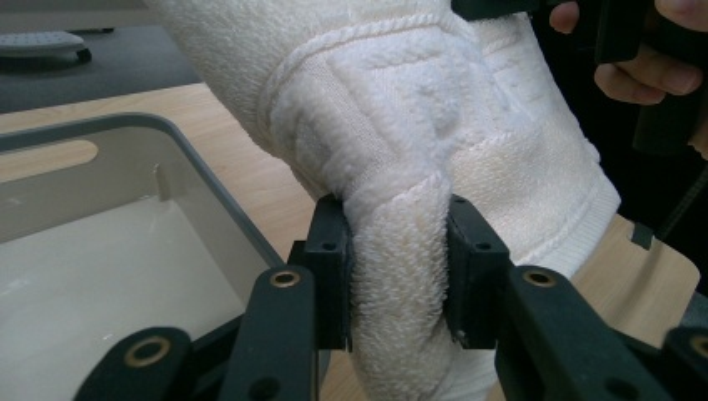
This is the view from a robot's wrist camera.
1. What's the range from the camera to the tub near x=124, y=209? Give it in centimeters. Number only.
32.6
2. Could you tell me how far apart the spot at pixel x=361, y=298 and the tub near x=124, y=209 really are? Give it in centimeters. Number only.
32.0
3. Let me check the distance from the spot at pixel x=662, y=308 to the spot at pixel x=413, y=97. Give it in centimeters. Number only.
42.2
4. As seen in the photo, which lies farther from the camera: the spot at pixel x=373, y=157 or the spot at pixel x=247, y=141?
spot at pixel x=247, y=141
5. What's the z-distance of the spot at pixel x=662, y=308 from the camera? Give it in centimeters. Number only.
36.1
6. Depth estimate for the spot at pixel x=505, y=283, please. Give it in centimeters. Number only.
7.1
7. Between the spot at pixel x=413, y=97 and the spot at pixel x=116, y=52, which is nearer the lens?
spot at pixel x=413, y=97
